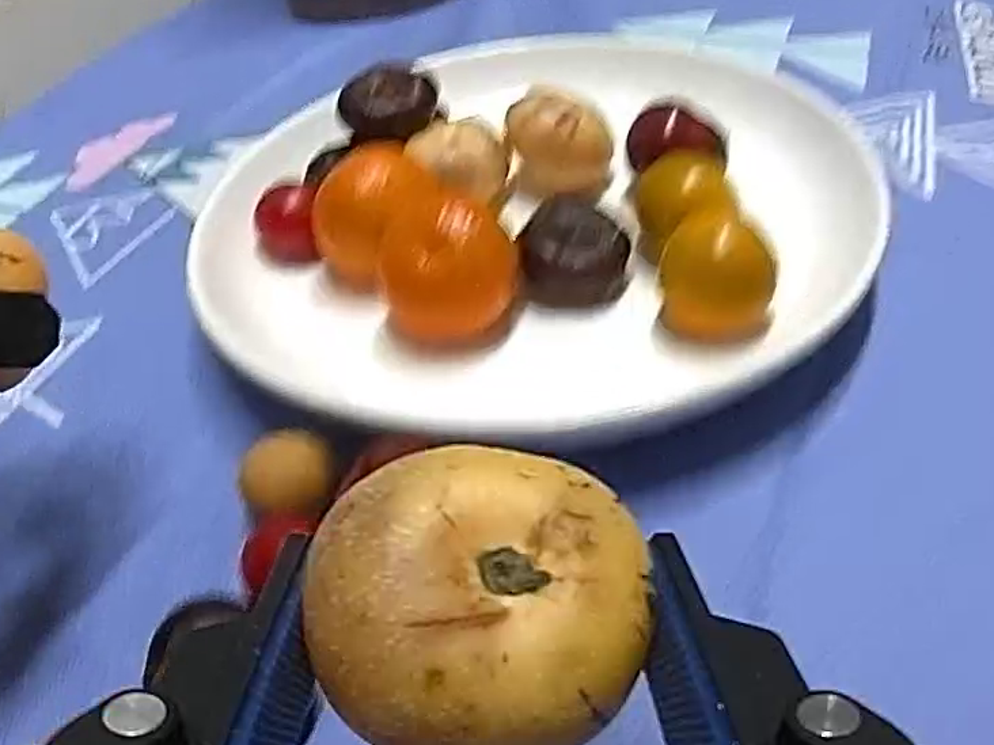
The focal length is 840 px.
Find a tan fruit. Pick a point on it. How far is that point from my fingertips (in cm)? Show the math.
Where the fingertips would meet: pixel (484, 580), depth ≈ 12.9 cm
Tan fruit: pixel (477, 611), depth ≈ 9.6 cm
Ahead = object depth - fingertip depth = 9.6 - 12.9 = -3.3 cm
Right of the fingertips ≈ -0.1 cm
Down from the fingertips ≈ -0.6 cm
Distance = √(ahead² + right² + down²) = √((-3.3)² + (-0.1)² + (-0.6)²) = 3.4 cm
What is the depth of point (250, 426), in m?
0.27
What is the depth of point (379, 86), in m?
0.33
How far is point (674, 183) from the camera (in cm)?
27.5
